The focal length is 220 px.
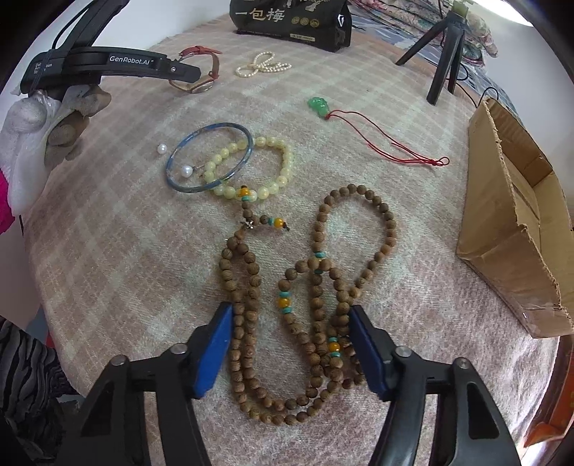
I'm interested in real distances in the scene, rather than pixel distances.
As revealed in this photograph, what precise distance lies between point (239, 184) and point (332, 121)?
100 millimetres

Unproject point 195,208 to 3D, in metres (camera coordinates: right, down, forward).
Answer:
(-0.060, -0.026, 0.133)

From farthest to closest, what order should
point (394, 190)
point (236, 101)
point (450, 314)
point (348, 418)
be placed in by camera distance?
point (236, 101), point (394, 190), point (450, 314), point (348, 418)

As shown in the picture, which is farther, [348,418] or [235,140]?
[235,140]

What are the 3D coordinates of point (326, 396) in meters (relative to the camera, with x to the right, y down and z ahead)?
(0.020, 0.079, 0.097)

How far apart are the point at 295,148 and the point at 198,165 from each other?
73 millimetres

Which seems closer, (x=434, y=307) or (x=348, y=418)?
(x=348, y=418)

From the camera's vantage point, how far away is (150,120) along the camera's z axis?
168 mm

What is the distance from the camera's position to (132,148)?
15.4 cm

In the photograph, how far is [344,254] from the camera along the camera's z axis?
0.126 meters

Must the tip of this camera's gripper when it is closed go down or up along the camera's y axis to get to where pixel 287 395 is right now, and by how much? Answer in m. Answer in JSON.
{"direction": "down", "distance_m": 0.042}

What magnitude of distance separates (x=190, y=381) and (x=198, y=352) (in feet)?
0.044

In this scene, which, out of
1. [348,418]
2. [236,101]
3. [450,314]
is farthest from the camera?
[236,101]

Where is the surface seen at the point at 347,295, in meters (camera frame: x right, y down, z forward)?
(0.032, 0.025, 0.116)

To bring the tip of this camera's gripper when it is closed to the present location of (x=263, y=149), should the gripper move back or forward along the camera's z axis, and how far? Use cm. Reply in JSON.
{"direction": "forward", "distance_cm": 2.2}

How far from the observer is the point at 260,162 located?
147 millimetres

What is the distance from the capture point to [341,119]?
0.168 meters

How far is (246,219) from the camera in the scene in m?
0.128

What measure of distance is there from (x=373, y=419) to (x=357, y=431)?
12 mm

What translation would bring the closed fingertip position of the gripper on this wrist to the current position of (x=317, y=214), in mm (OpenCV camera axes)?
(16, -57, 2)

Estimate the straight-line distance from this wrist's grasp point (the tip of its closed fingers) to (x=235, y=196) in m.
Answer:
0.078

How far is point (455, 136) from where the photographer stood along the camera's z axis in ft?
0.595

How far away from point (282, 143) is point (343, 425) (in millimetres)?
190

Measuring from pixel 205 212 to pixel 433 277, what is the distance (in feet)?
0.511

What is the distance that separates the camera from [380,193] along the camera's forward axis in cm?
14.2

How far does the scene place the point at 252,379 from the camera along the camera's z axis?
102 millimetres

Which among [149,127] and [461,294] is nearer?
[461,294]
